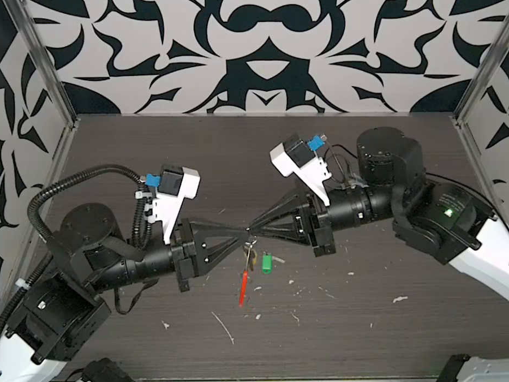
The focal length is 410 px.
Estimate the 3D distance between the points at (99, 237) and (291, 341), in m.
0.55
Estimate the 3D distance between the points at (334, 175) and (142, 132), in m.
0.85
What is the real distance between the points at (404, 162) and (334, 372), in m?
0.53
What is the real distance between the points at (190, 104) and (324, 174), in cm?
79.2
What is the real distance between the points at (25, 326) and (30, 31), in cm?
80.9
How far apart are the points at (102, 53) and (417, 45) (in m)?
0.84
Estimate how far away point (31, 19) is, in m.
1.03
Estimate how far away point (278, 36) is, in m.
1.08
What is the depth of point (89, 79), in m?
1.19
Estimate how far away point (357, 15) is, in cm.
103.2
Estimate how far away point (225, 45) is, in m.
1.10
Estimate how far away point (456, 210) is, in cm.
46.6
